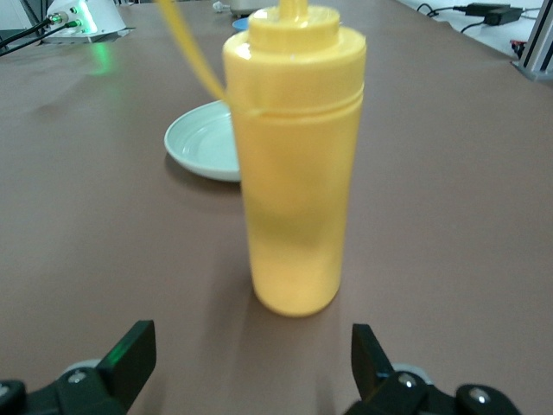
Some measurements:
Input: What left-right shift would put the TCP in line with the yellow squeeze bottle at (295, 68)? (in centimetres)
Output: right by 1.7 centimetres
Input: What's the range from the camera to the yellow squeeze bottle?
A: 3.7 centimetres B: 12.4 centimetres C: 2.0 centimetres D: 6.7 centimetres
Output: B: 12.4 centimetres
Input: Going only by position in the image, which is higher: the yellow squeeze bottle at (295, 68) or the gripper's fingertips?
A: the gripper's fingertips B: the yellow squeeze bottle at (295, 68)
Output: B: the yellow squeeze bottle at (295, 68)
